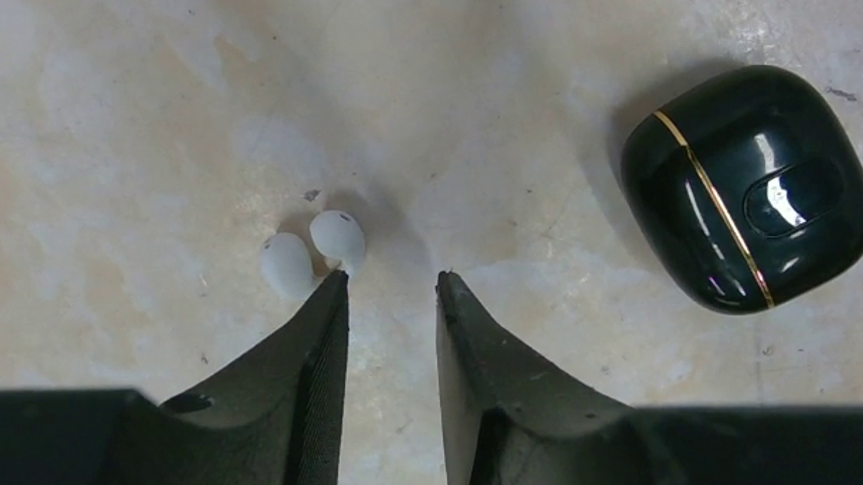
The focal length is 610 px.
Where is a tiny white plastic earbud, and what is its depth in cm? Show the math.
Location: (336, 231)
Edges: (314, 218), (364, 257)
Apparent size = sqrt((364 - 314)^2 + (257 - 218)^2) = 63 px
Actual size: about 1.7 cm
Distance = focal length * actual size / apparent size = 610 * 1.7 / 63 = 16.5 cm
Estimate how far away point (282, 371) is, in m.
0.087
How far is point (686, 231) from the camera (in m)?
0.134
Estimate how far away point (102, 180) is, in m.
0.169
